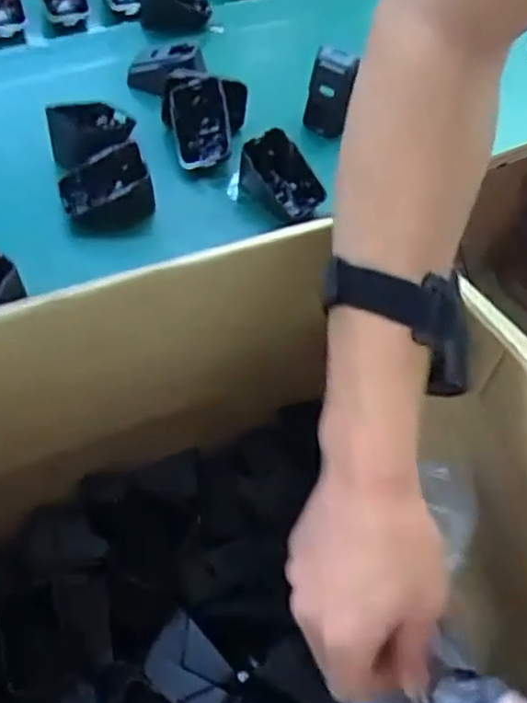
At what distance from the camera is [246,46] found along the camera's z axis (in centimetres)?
66.0

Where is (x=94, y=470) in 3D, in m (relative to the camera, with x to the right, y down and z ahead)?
(-0.132, 0.092, 0.533)

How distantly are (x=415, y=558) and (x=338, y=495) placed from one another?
4.6 centimetres

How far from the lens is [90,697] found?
0.470 meters

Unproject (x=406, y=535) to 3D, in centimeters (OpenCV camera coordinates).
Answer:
(6.8, 8.8, 33.1)

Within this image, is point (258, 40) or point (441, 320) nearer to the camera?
point (441, 320)

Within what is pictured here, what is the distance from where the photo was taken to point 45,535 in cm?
50.2

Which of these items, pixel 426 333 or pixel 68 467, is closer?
pixel 426 333

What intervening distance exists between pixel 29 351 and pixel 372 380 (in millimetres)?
195

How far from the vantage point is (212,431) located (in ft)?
1.881

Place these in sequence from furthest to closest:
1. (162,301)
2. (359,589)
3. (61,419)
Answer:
(61,419) → (162,301) → (359,589)

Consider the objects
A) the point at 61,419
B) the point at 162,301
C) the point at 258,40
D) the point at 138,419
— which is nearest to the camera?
the point at 162,301

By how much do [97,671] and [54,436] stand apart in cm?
16.9

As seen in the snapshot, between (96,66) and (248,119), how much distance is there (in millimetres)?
160

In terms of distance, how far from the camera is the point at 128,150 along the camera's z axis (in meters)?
0.501

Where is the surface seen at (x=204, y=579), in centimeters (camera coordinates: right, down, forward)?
(-4.4, 17.1, 52.0)

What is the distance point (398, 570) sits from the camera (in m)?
0.328

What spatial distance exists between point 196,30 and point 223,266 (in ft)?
1.205

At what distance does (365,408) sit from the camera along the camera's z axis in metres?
0.336

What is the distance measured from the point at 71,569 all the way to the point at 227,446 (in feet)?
0.523

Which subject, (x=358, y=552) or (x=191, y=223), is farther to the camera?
(x=191, y=223)

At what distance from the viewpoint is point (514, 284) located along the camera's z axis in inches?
56.60

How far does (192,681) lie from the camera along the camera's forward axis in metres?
0.468
